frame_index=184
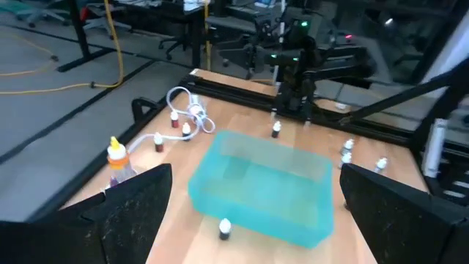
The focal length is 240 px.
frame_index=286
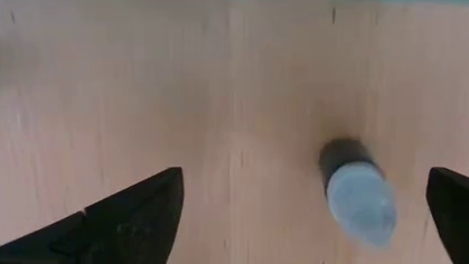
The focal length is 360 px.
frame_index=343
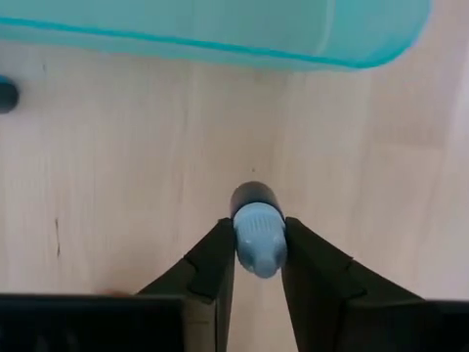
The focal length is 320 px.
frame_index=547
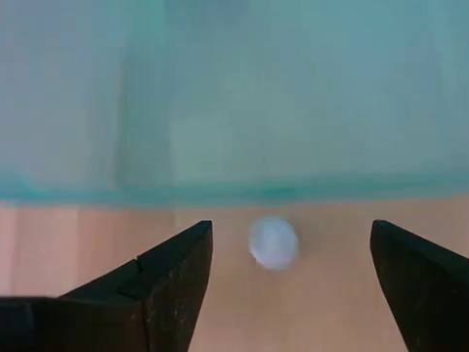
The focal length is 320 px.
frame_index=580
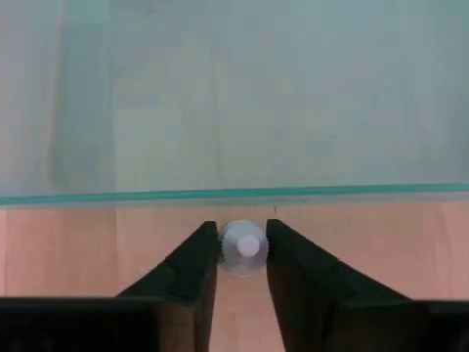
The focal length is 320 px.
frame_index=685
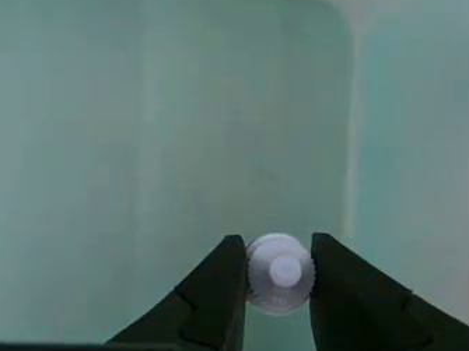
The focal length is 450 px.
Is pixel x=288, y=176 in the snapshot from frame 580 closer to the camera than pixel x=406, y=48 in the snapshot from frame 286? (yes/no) no
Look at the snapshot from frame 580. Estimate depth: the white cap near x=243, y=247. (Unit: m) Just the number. 0.092
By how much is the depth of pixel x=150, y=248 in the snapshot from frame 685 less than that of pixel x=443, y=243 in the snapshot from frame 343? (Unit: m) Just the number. 0.048
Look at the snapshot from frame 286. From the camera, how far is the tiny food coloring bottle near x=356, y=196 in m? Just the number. 0.094
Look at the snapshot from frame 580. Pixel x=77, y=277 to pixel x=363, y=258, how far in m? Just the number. 0.121
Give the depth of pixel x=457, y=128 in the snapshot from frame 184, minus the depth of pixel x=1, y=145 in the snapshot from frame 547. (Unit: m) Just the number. 0.485
